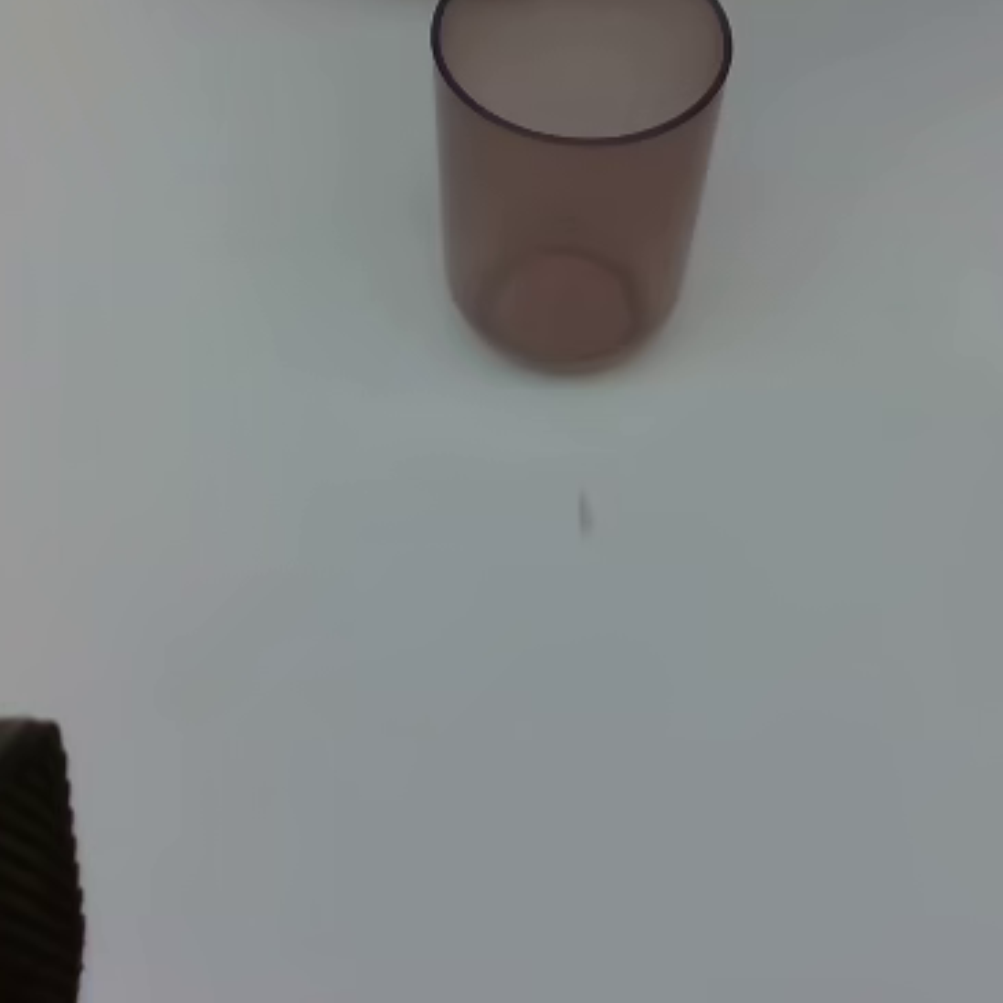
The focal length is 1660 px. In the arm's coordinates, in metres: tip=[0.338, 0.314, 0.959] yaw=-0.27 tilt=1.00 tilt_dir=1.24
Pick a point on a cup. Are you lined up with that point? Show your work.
Cup: at (579, 149)
Where the gripper would land if lowered vertically: below the picture
Offset right in the picture ≈ 0.018 m
Offset up in the picture ≈ 0.190 m
Picture right, in the arm's axes = (cos(yaw), sin(yaw)) = (cos(-0.27), sin(-0.27)) = (0.964, -0.267)
Picture up, in the arm's axes = (-sin(yaw), cos(yaw)) = (0.267, 0.964)
Move = offset right × picture right + offset up × picture up = 0.018 × (0.964, -0.267) + 0.190 × (0.267, 0.964) = (0.068, 0.178) m
New position = tip + move = (0.338, 0.314) + (0.068, 0.178) = (0.406, 0.492) m
Distance to move = √(0.068² + 0.178²) = 0.191 m
Lined up (within 0.02 m)? 0.191 ≥ 0.02, so no
